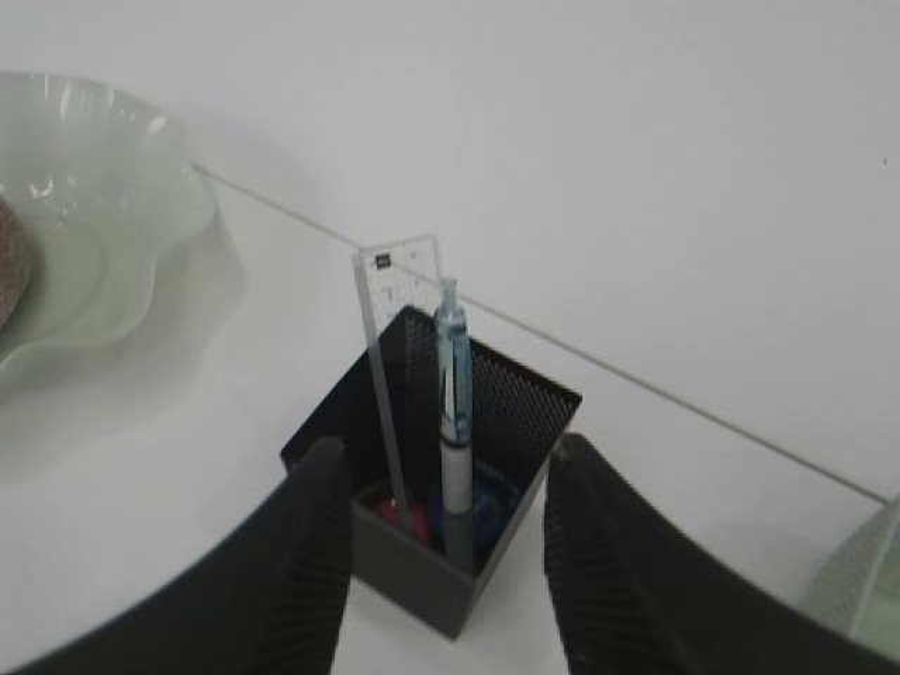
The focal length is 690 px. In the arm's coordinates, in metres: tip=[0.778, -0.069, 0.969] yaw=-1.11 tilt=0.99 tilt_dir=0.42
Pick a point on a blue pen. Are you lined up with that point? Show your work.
Blue pen: pixel (453, 408)
Going straight down, the gripper lands at: (416, 594)
Offset right in the image ≈ 0.011 m
Offset up in the image ≈ 0.056 m
Image right, in the arm's axes = (cos(yaw), sin(yaw)) = (cos(-1.11), sin(-1.11)) = (0.445, -0.896)
Image up, in the arm's axes = (-sin(yaw), cos(yaw)) = (0.896, 0.445)
Move = offset right * image right + offset up * image up = 0.011 * (0.445, -0.896) + 0.056 * (0.896, 0.445) = (0.055, 0.015) m
New position = tip + move = (0.778, -0.069) + (0.055, 0.015) = (0.833, -0.054) m
Length of the move = sqrt(0.055^2 + 0.015^2) = 0.057 m
Lined up (within 0.02 m)? 0.057 >= 0.02, so no
